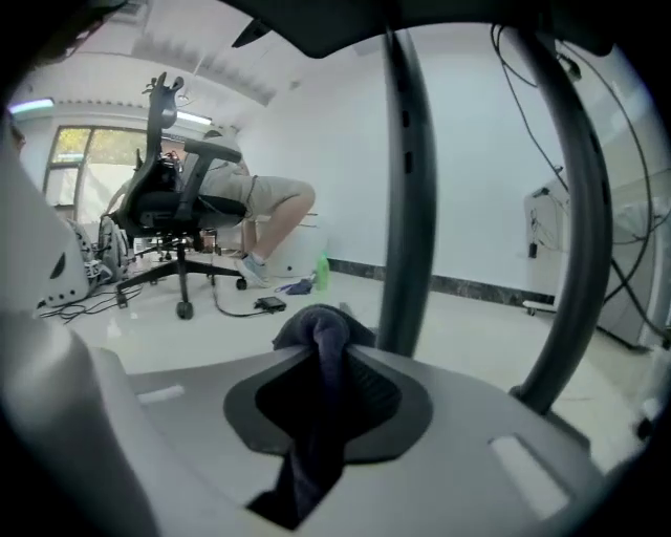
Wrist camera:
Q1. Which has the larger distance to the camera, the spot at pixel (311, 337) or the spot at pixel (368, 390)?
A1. spot at pixel (311, 337)

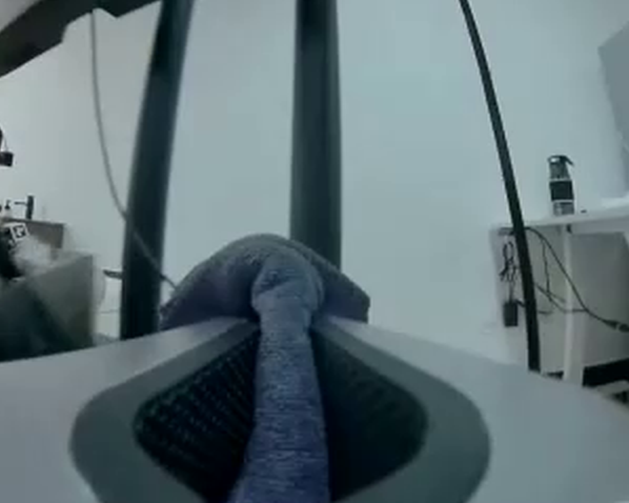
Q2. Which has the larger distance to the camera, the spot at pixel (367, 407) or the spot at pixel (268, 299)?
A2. spot at pixel (268, 299)

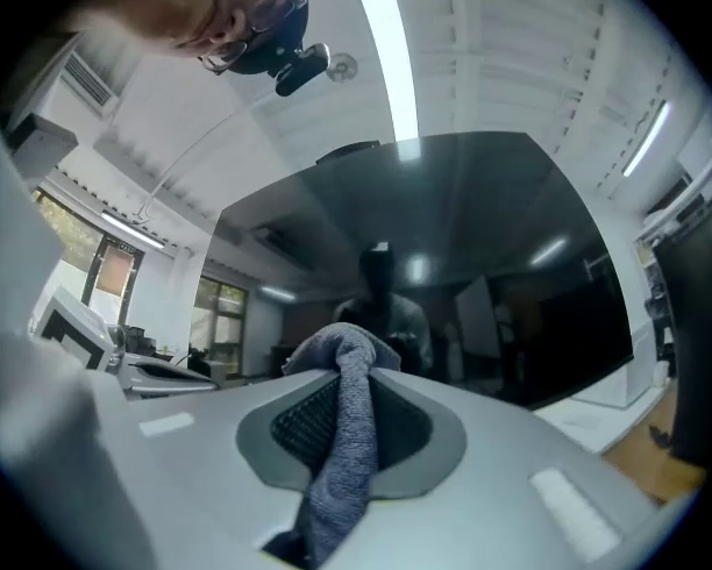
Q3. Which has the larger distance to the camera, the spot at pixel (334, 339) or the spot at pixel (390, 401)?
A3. spot at pixel (334, 339)

